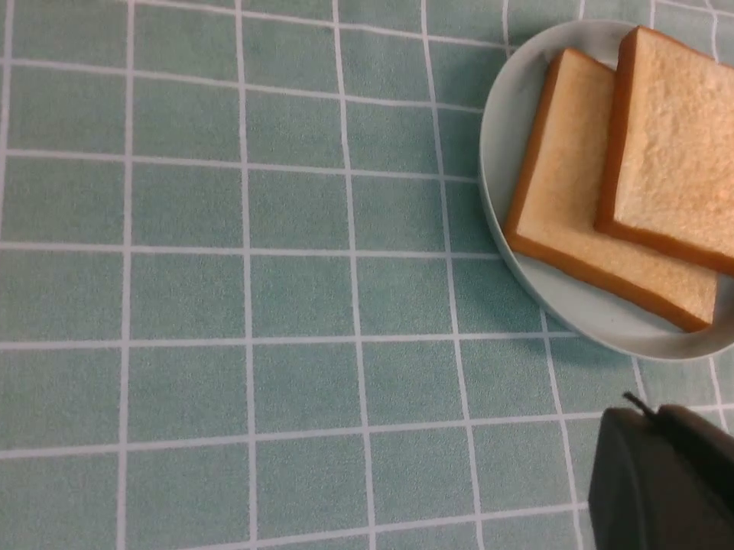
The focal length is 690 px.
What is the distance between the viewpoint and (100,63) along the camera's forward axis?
297 millimetres

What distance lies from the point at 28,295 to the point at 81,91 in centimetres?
8.9

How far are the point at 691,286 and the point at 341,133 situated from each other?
0.189 meters

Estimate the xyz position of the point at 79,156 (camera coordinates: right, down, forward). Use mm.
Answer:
(-117, -48, 284)

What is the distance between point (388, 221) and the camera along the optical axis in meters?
0.320

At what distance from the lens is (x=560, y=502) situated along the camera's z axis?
31.1cm

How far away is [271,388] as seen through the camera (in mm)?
283

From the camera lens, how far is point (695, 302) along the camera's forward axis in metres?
0.342

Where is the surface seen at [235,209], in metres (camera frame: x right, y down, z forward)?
(-0.056, -0.028, 0.299)

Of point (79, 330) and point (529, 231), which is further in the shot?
point (529, 231)

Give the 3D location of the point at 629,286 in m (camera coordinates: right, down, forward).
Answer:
(0.128, 0.006, 0.335)

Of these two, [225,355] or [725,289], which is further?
[725,289]

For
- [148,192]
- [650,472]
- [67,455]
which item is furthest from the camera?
[148,192]

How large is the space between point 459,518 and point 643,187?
178 mm

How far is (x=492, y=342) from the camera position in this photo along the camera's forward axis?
321 millimetres

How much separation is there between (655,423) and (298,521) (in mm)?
195

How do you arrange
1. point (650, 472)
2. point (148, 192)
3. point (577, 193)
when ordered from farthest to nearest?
point (577, 193) > point (148, 192) > point (650, 472)

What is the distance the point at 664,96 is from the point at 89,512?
323 mm

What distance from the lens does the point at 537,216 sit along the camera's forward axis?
32.5 cm

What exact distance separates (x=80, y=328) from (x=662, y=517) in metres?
0.233

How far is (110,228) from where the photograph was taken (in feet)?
0.920

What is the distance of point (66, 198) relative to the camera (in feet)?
0.913
